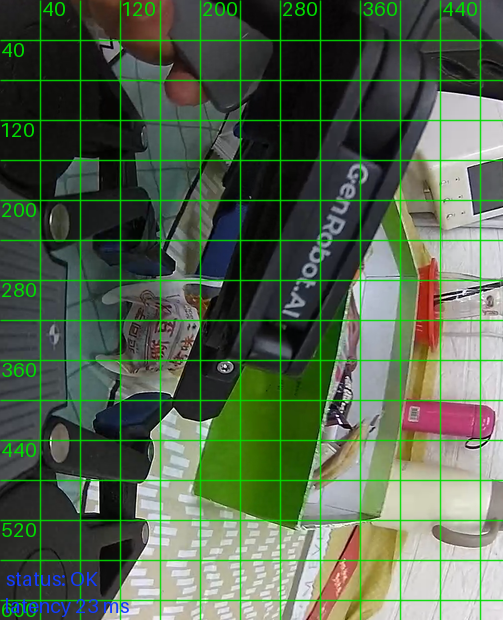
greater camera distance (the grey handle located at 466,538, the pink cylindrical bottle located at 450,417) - The pink cylindrical bottle.
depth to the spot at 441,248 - 84.2 centimetres.
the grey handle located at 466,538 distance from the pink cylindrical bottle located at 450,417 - 23.5 centimetres.
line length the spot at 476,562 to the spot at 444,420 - 30.6 centimetres.
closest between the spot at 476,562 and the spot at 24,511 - The spot at 24,511.
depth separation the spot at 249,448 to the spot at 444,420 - 41.4 centimetres.
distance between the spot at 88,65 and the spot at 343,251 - 6.2 centimetres.
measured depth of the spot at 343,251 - 6.9 centimetres.
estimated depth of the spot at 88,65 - 5.6 centimetres.
